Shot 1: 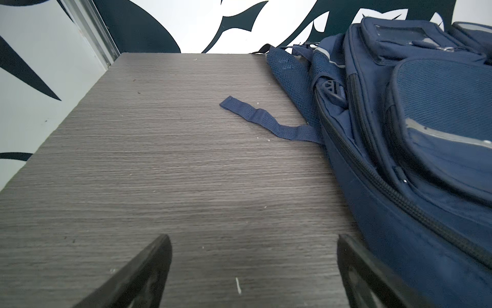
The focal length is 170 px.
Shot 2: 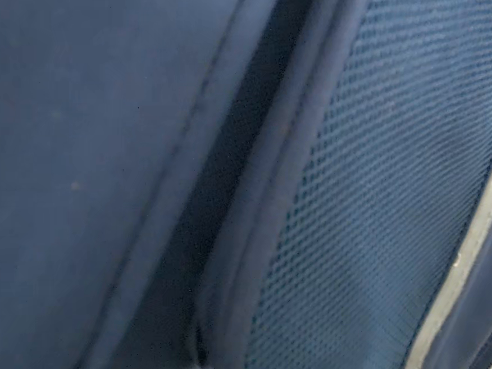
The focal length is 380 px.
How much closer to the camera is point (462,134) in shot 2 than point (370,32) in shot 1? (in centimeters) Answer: 13.8 cm
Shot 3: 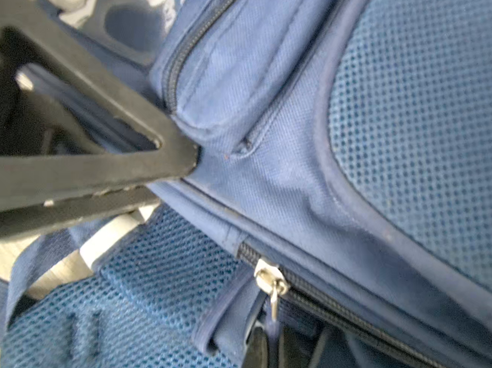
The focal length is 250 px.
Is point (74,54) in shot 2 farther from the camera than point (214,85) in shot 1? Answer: no
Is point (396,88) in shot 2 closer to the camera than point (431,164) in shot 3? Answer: no
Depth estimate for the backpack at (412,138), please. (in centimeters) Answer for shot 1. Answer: 13.8 cm
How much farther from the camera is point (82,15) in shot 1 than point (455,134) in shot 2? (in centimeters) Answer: 21.0 cm
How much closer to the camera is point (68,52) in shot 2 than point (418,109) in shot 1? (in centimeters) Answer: 9.3 cm
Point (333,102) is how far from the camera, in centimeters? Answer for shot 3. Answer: 6.9 cm
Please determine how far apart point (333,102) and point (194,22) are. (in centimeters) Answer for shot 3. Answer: 6.6 cm
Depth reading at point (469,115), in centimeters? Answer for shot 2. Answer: 11.3 cm
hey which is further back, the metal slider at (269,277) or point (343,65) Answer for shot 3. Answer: the metal slider at (269,277)
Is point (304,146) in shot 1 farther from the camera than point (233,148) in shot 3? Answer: yes
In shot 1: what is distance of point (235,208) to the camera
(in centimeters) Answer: 16.8 cm
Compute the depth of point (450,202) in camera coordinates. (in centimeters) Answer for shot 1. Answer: 12.5 cm
